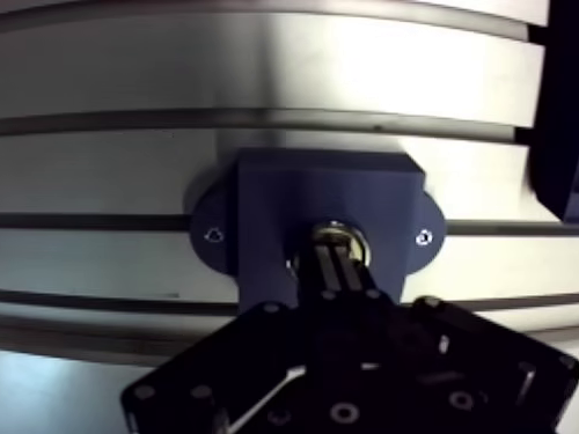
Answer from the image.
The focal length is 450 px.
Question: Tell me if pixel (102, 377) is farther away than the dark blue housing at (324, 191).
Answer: Yes

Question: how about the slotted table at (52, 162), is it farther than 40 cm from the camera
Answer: No

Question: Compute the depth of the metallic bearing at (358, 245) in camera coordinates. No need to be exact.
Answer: 18 cm

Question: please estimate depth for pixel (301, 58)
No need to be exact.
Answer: 17 cm

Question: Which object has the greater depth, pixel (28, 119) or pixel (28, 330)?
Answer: Pixel (28, 330)

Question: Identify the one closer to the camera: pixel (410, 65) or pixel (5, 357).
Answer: Pixel (410, 65)

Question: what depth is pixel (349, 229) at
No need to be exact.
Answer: 18 cm

